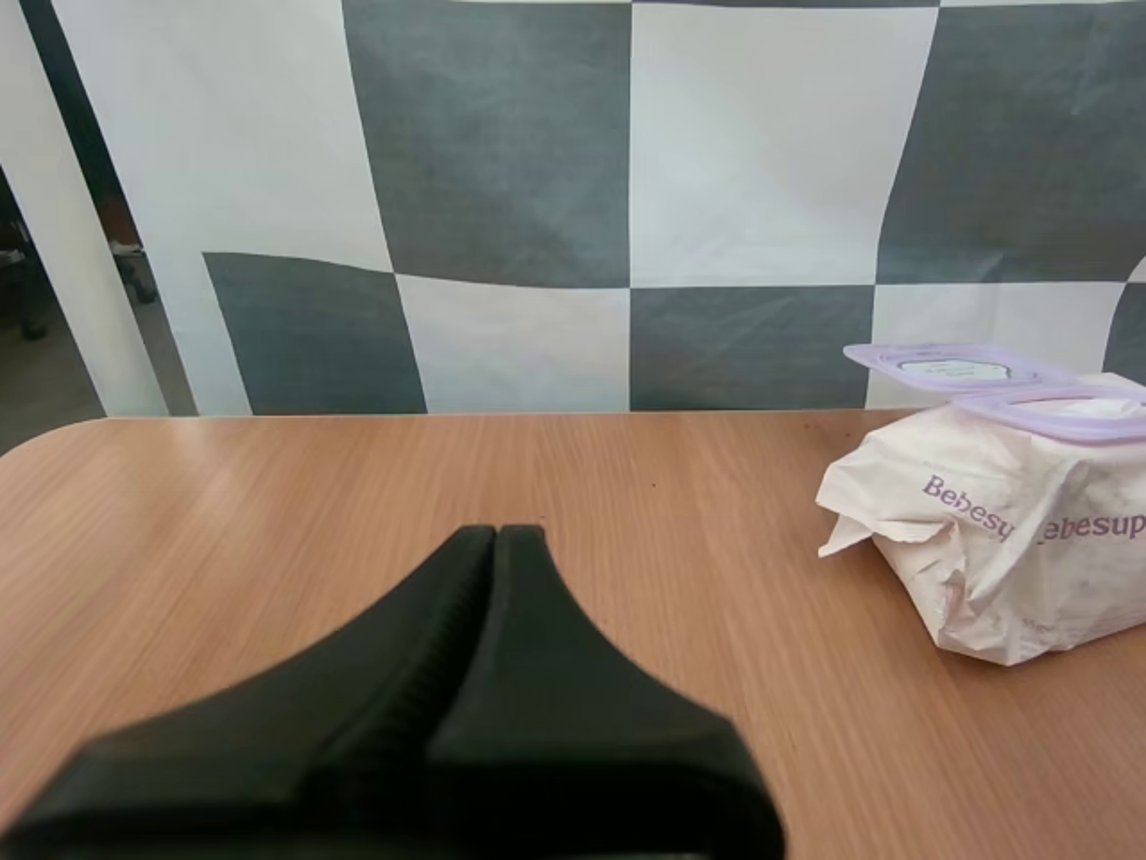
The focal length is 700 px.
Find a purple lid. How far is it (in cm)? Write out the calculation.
Pixel: (957, 368)
Edges: (876, 369), (1064, 369)
Apparent span = 1064 - 876 = 188 px
Physical span ~ 8.5 cm
Depth = focal length * physical span / apparent span = 700 * 8.5 / 188 = 31.6 cm
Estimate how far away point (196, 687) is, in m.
0.279
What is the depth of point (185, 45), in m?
0.396
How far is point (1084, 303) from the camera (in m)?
0.439
